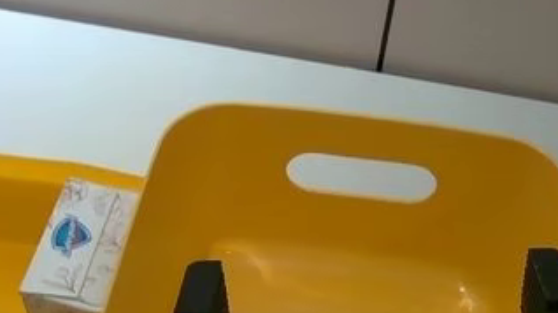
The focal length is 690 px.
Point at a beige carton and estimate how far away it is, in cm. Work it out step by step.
Location: (79, 271)
Endpoints: (30, 262), (108, 290)
Size in pixels = √((108 - 30)² + (290 - 262)²) = 83 px
True size ≈ 3.4 cm
Depth = focal length × true size / size in pixels = 690 × 3.4 / 83 = 28.3 cm
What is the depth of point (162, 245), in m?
0.34
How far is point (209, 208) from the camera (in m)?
0.39
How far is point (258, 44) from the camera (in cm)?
52.7
